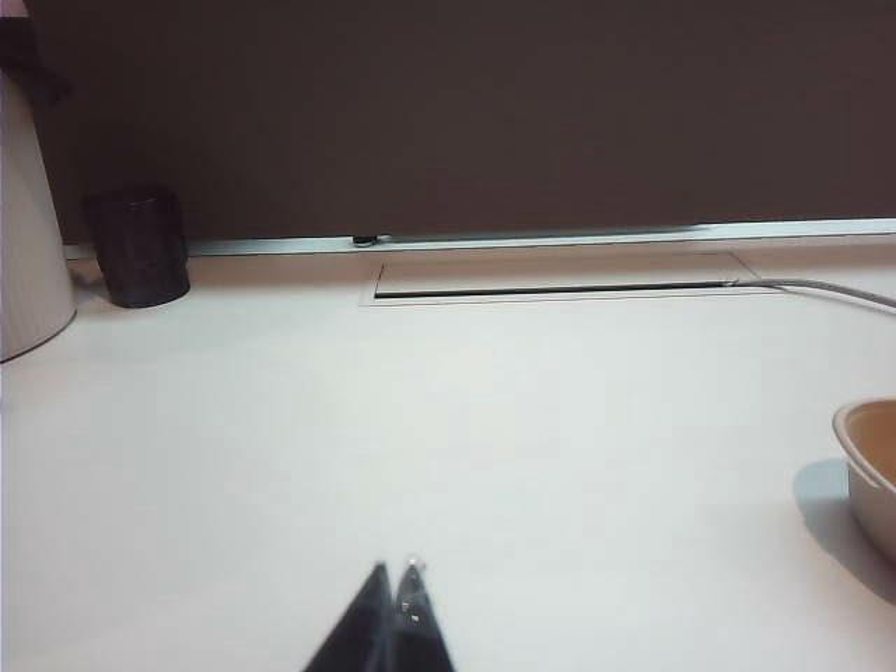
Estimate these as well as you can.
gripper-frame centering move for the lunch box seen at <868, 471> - 189 millimeters right, 110 millimeters down
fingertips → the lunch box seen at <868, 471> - 269 millimeters
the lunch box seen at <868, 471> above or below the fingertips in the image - above
